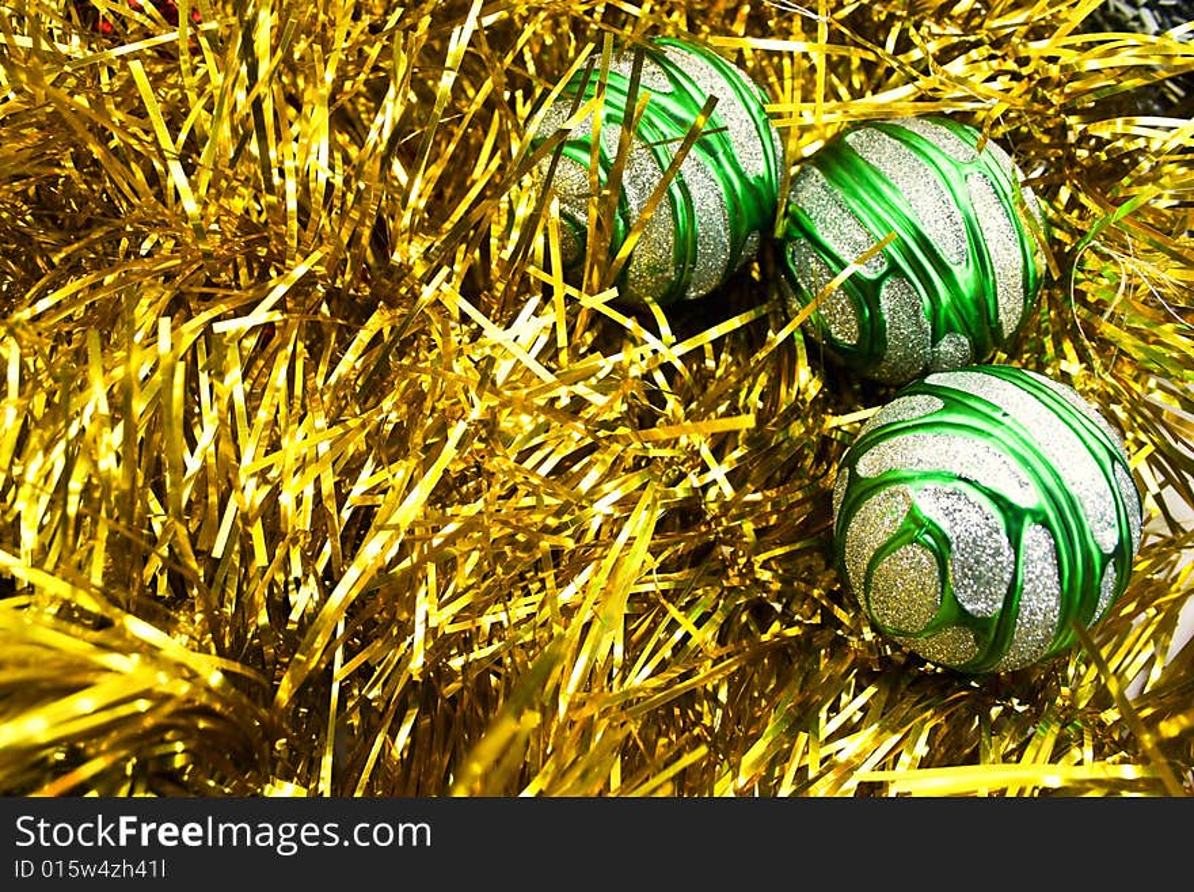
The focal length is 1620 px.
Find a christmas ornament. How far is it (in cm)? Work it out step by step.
Position in the image: (985, 517)
Edge pixels: (858, 596), (1118, 436)
Apparent size = √((1118 - 858)² + (596 - 436)²) = 305 px
Physical size ≈ 6.0 cm
Depth = focal length · physical size / apparent size = 1620 · 6.0 / 305 = 31.9 cm
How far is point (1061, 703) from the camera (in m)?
0.346
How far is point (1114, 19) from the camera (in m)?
0.388
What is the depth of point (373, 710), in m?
0.323
